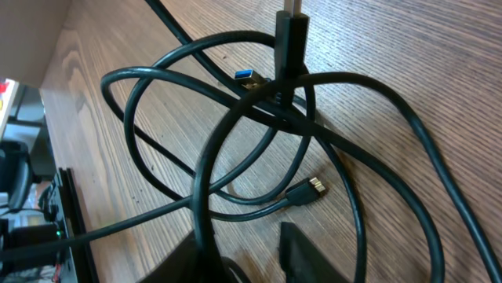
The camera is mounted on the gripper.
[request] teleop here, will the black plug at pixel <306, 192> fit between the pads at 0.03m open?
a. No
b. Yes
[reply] b.
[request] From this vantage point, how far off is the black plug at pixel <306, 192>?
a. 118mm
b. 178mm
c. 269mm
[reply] b.
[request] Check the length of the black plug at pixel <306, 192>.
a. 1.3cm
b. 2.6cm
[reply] b.
